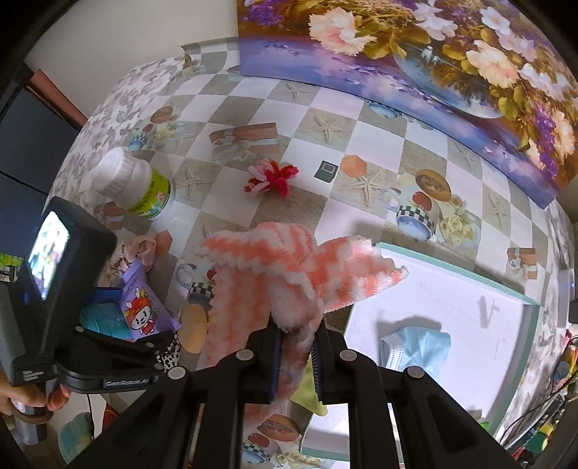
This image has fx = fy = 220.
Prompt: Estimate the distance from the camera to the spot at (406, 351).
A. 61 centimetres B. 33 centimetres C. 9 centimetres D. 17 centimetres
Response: D

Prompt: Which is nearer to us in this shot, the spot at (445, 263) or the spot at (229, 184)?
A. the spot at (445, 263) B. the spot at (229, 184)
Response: A

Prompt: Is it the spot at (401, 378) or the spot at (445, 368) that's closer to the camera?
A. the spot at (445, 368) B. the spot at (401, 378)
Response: B

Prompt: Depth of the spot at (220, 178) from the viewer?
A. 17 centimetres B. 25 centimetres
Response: B

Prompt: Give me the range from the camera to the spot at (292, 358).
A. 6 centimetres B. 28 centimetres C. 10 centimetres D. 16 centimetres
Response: C

